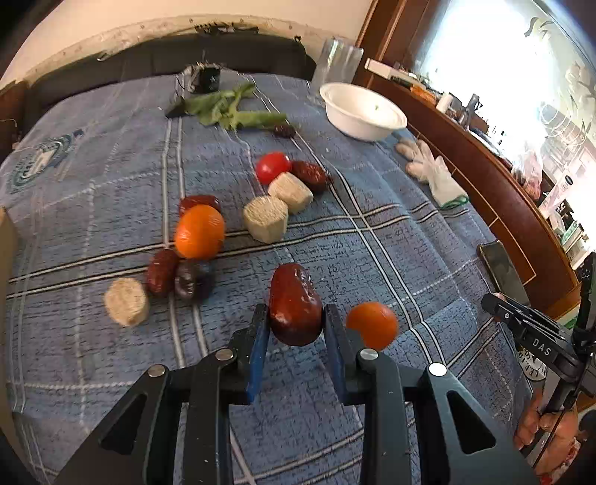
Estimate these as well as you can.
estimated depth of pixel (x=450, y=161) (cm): 56
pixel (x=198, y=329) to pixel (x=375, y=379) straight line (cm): 10
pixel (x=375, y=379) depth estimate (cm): 6
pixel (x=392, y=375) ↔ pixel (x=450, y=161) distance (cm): 74
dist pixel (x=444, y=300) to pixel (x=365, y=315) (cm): 11
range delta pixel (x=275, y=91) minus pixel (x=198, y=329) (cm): 27
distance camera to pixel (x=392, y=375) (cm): 6
